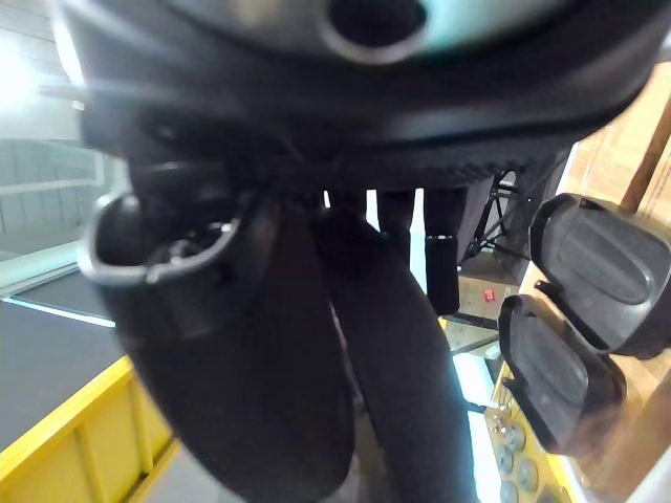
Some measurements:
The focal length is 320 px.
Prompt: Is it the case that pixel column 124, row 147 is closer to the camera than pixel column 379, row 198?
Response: yes

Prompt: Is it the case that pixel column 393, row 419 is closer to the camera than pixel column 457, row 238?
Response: yes

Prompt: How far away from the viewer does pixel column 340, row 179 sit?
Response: 6.7 cm

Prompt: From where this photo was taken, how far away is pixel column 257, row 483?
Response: 6.6 cm

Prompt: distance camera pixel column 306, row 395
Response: 6.7 cm

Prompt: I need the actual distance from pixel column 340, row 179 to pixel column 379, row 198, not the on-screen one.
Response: 6.1 cm

